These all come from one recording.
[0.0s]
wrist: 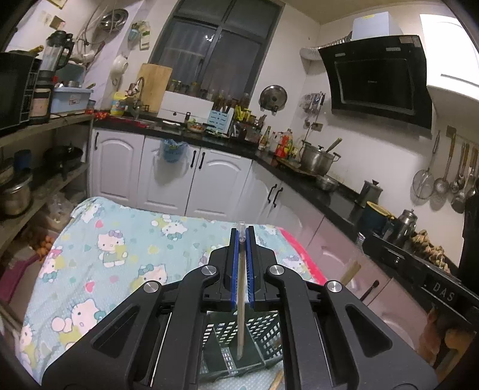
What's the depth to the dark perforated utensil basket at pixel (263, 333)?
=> ~25.2 centimeters
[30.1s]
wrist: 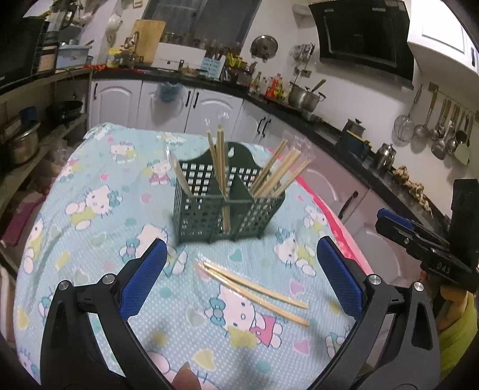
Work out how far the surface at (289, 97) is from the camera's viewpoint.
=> ~118.7 centimeters
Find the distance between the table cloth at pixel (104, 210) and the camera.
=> ~28.0 centimeters
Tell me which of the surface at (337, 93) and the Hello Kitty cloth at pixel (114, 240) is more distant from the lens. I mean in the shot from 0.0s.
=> The surface at (337, 93)
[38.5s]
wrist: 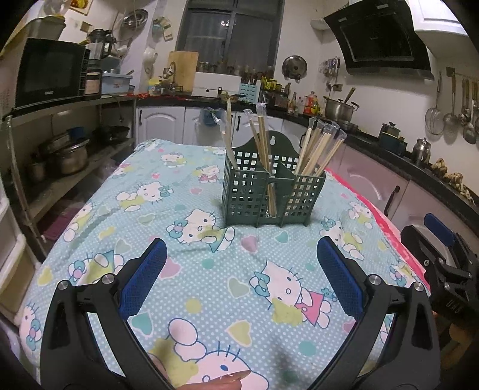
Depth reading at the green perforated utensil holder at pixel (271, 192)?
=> ~31.6 centimeters
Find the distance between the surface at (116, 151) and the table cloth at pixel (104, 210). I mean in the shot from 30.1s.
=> ~23.9 centimeters
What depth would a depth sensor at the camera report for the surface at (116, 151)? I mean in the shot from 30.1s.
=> ~43.8 centimeters
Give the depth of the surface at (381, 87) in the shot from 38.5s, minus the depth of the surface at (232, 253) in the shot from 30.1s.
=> 60.0 centimeters
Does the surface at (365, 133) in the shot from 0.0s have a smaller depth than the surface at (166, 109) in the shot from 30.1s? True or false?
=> True
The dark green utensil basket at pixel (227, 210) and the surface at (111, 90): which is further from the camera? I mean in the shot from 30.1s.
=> The surface at (111, 90)
